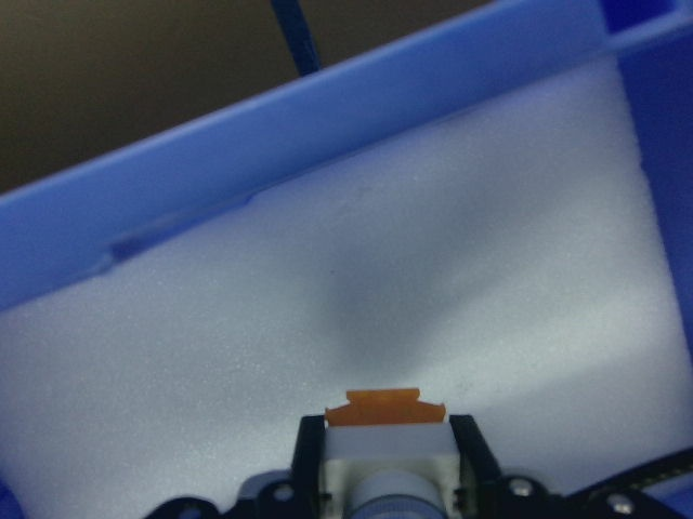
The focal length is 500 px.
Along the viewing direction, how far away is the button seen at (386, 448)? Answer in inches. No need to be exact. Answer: About 5 in
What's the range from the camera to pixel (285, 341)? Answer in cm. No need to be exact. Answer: About 21 cm
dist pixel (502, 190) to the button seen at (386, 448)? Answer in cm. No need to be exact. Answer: About 12 cm
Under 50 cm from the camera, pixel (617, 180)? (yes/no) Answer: Yes
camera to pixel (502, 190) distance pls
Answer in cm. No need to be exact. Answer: About 20 cm
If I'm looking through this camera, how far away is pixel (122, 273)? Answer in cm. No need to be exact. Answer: About 20 cm
